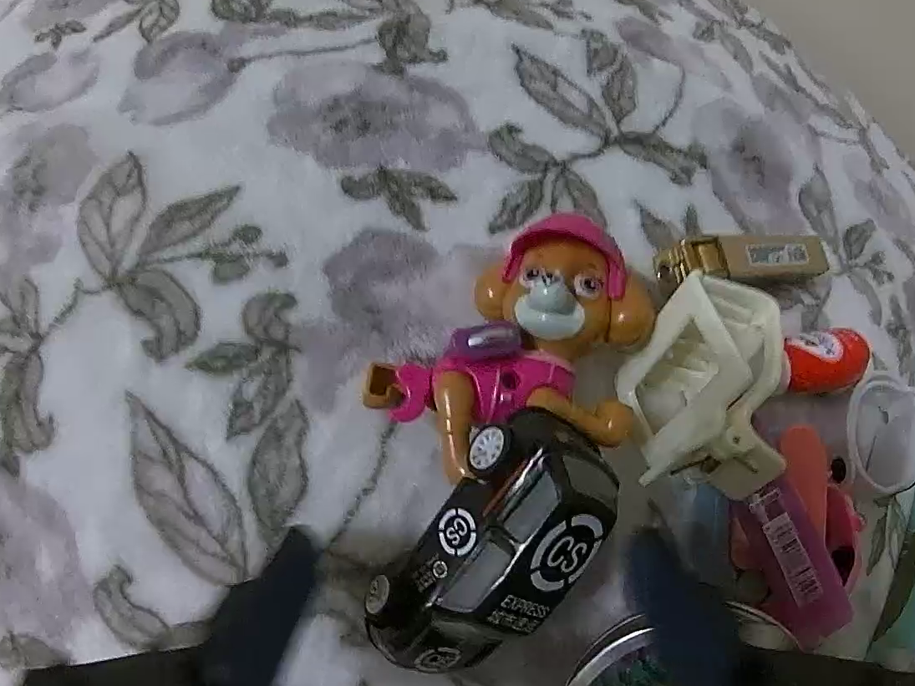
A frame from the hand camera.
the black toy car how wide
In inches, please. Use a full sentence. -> The black toy car measures 1.3 in across.
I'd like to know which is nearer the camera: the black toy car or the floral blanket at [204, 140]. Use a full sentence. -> Between the black toy car and the floral blanket, the one closer to the camera is the black toy car.
